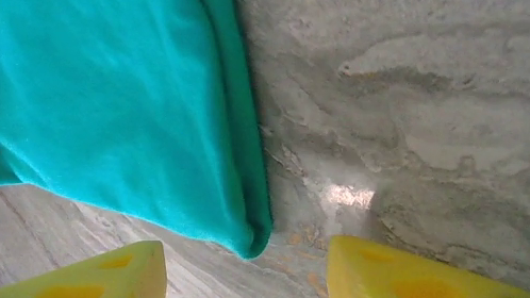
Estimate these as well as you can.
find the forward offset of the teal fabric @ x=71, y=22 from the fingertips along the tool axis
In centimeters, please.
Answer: The gripper's remaining advance to be level with the teal fabric @ x=71, y=22 is 7.0 cm.
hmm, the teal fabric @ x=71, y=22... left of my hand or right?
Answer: Horizontally, the teal fabric @ x=71, y=22 is offset from the gripper to the left.
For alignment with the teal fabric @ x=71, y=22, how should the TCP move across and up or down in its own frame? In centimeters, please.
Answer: The sideways and vertical offset from the gripper's axis to the teal fabric @ x=71, y=22 is 5.9 cm left and 3.5 cm up.
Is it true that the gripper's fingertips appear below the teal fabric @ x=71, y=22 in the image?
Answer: Yes.
